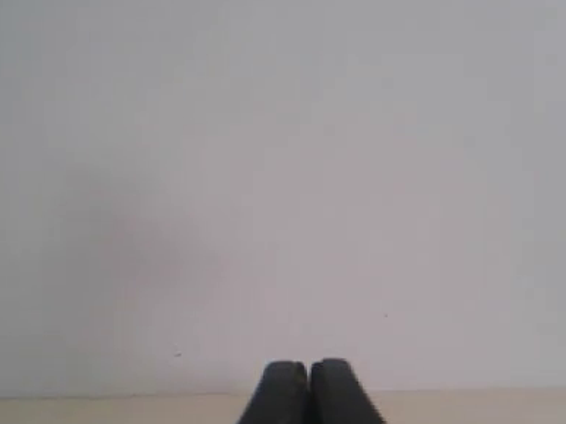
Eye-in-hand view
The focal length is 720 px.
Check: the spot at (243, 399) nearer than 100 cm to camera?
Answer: yes
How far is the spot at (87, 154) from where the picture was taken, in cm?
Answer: About 66.9 cm.
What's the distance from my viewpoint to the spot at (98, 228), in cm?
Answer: Roughly 68.7 cm from the viewpoint.
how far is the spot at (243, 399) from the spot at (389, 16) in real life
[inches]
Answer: 15.3 in or so.
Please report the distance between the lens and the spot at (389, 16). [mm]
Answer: Depth: 629 mm.
